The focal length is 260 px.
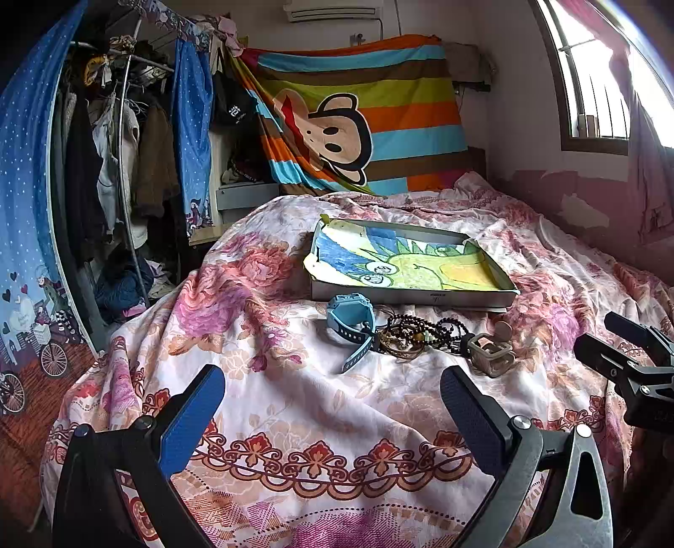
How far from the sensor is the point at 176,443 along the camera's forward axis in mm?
62

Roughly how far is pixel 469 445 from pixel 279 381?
7.46 inches

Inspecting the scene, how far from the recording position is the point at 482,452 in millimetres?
63

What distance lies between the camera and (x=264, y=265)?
472 mm

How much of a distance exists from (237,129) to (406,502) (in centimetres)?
172.4

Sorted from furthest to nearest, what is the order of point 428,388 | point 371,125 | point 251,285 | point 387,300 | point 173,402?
point 371,125 > point 251,285 > point 387,300 > point 428,388 > point 173,402

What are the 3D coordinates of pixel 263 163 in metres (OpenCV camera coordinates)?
(-0.405, -0.756, 1.334)

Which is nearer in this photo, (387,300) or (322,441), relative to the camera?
(322,441)

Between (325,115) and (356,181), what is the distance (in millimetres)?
504

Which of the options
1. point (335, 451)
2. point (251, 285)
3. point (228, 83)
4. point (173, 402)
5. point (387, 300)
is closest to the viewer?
point (173, 402)

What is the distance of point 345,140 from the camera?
1.509m

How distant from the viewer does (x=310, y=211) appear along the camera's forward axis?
26.52 inches

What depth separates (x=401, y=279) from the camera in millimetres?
424

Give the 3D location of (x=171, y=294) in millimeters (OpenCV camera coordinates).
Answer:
(-295, 1, 410)

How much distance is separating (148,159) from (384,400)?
1.096 metres

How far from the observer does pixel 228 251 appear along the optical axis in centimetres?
53.9

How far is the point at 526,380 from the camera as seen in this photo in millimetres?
195

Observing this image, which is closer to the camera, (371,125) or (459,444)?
(459,444)

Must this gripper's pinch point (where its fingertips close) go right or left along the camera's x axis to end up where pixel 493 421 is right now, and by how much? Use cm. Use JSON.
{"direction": "right", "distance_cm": 5.2}

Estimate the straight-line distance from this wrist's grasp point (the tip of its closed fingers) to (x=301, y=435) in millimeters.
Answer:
100

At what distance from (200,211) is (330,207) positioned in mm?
700

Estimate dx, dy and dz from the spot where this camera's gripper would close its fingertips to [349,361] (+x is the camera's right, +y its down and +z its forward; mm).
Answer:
(17, 34, 127)

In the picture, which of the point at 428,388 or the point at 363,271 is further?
the point at 363,271

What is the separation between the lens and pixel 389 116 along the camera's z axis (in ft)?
4.738

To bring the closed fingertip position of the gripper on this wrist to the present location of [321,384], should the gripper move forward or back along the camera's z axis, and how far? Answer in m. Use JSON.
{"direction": "forward", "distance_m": 0.082}

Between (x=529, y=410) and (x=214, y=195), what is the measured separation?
64.05 inches

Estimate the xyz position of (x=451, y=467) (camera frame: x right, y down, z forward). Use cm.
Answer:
(7.3, 10.6, 12.0)
